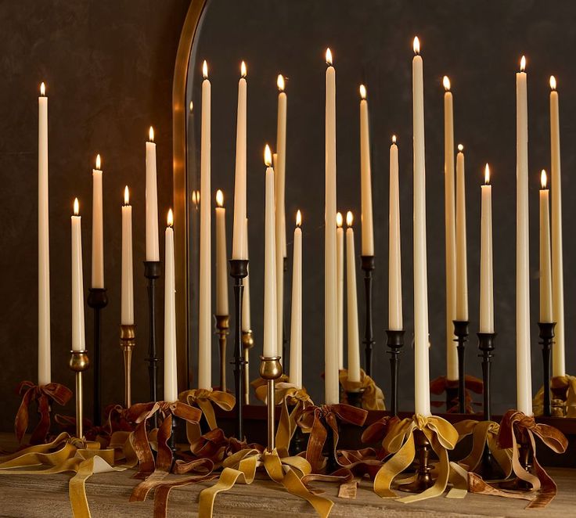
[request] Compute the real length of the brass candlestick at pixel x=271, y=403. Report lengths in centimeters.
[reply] 12.6 cm.
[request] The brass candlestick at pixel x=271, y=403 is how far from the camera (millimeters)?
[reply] 1484 mm.
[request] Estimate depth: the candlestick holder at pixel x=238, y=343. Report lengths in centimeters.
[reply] 156.5 cm.
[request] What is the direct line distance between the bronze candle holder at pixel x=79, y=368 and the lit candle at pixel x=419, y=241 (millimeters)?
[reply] 537 mm.
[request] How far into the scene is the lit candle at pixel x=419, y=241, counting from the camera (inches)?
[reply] 56.6 in.
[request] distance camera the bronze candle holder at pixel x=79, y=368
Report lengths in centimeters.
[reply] 160.9 cm.
